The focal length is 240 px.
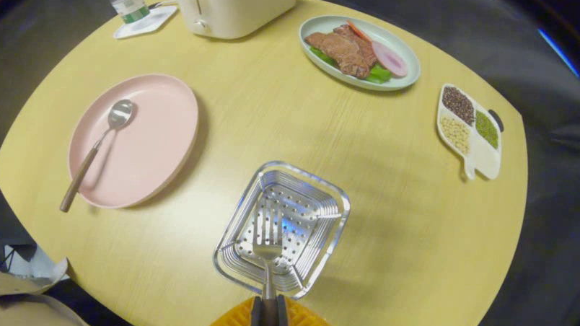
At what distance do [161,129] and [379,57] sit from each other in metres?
0.346

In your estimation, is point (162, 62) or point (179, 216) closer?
point (179, 216)

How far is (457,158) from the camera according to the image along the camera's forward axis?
306 millimetres

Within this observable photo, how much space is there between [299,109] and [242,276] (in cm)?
25.2

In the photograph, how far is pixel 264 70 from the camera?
0.333m

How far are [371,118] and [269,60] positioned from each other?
18.2cm

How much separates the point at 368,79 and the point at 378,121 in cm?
7.3

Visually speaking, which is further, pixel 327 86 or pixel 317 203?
pixel 327 86

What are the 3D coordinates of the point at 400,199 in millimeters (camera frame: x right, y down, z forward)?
(146, 48, 282)

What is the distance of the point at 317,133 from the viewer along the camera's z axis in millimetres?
304

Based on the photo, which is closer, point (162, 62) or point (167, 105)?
point (167, 105)

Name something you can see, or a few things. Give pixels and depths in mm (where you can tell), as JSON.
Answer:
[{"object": "spoon", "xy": [95, 151], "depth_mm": 249}, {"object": "wire cutlery holder", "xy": [312, 187]}, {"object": "fork", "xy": [267, 249]}, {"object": "pink plate", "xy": [160, 133], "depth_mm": 285}]

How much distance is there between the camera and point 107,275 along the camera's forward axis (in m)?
0.223

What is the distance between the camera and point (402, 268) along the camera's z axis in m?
0.254

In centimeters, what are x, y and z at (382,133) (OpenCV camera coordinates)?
(12.8, -5.2, 31.0)

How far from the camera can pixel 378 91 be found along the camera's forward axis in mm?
333

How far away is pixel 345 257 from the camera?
25.7 centimetres

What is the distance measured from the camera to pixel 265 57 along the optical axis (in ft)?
1.123
